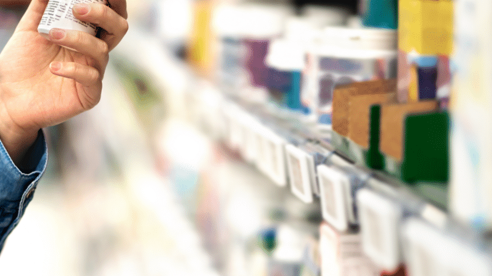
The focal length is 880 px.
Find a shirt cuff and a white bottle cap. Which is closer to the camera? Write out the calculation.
Shirt cuff: at (2, 166), depth ≈ 80.7 cm
White bottle cap: at (357, 42), depth ≈ 68.3 cm
Compare the depths: 68.3 < 80.7
Answer: white bottle cap
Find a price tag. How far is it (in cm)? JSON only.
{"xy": [379, 228], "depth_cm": 55.6}
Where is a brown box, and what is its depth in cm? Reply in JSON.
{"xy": [353, 90], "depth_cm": 66.6}
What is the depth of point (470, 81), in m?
0.50
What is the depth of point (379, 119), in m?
0.61
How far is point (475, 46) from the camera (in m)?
0.50
